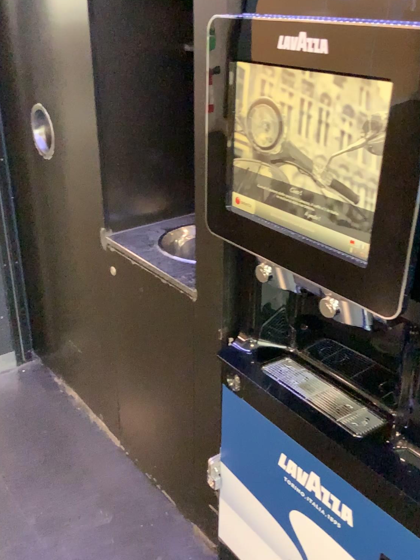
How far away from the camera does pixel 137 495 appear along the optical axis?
2.03 m

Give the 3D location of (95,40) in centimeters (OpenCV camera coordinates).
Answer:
(-32, -68, 166)

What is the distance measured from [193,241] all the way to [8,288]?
3.96 feet

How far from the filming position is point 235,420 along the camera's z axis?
1499mm

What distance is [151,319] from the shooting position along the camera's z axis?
1.79 metres

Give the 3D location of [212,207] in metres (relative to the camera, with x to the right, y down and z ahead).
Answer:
(0.01, -0.16, 1.29)

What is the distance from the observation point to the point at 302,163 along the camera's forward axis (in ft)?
3.33

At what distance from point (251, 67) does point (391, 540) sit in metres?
0.90

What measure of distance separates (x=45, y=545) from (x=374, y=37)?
5.60 feet

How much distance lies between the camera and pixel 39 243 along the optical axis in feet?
7.88

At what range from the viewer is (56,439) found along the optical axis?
7.42 ft

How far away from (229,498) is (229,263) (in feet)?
2.11

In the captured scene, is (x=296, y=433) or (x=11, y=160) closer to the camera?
(x=296, y=433)

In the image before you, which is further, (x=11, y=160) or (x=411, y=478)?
(x=11, y=160)

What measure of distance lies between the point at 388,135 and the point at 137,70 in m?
1.10

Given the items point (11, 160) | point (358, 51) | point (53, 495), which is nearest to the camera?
point (358, 51)

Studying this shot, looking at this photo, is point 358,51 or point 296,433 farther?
point 296,433

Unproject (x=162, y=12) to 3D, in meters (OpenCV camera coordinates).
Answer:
(-0.14, -0.79, 1.73)

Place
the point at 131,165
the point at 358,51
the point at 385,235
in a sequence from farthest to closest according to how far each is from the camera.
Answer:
1. the point at 131,165
2. the point at 385,235
3. the point at 358,51

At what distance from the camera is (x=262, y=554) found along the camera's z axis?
1524 millimetres

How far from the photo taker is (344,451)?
1140mm

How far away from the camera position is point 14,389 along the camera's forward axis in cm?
254

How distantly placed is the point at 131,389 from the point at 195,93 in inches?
41.8
